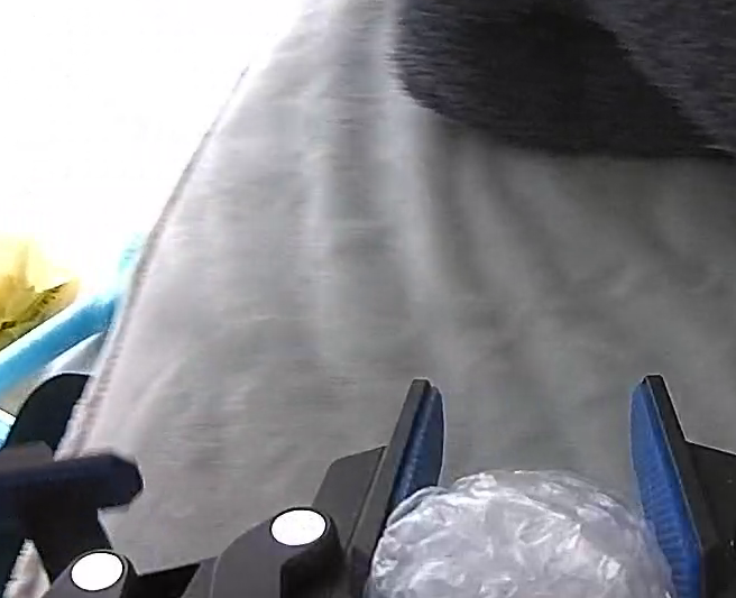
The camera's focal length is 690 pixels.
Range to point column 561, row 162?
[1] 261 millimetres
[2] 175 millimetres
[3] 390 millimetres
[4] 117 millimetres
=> 1
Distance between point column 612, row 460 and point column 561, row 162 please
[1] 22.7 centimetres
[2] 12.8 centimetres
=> 2
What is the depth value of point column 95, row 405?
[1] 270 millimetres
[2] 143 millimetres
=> 1
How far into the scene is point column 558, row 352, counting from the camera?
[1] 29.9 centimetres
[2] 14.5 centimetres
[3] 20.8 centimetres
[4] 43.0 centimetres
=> 3
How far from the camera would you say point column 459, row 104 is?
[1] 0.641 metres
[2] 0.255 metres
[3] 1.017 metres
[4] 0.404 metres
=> 2
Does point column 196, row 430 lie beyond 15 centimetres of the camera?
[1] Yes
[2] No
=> 1
